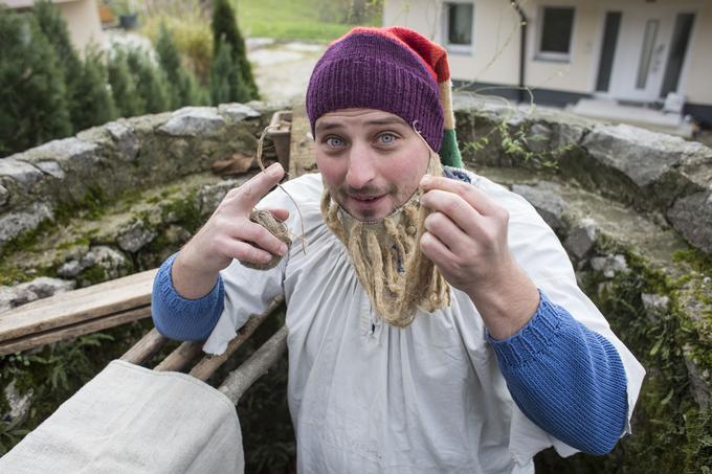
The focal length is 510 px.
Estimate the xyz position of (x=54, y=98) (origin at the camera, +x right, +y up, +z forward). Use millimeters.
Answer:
(-2347, 1077, 3982)

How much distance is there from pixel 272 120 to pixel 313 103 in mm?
1552

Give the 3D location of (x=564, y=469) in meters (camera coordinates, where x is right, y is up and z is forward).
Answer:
(0.90, -1.01, 2.21)

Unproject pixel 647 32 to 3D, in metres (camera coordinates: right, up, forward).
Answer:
(4.88, 3.42, 8.55)

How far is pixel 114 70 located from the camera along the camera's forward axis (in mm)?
5031

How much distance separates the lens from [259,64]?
11867 mm

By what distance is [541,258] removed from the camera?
1317mm

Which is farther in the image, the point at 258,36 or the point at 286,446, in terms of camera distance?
the point at 258,36

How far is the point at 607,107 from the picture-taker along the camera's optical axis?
8.95 metres

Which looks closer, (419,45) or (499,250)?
(499,250)

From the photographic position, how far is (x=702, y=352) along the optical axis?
1.65 m

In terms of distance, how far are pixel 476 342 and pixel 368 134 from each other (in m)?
0.60

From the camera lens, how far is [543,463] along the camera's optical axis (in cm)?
232

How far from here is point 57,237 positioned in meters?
2.36

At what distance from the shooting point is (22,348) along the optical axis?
1813 millimetres

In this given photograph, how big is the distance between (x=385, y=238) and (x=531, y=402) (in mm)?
537

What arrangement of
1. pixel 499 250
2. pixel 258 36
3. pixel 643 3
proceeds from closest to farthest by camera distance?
1. pixel 499 250
2. pixel 643 3
3. pixel 258 36

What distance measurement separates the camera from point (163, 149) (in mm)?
2879

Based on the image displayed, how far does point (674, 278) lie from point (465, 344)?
1.10 meters

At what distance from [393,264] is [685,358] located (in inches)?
42.9

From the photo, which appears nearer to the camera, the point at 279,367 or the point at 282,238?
the point at 282,238

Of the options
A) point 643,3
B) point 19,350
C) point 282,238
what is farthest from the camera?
point 643,3

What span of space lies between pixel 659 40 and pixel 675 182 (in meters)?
7.95
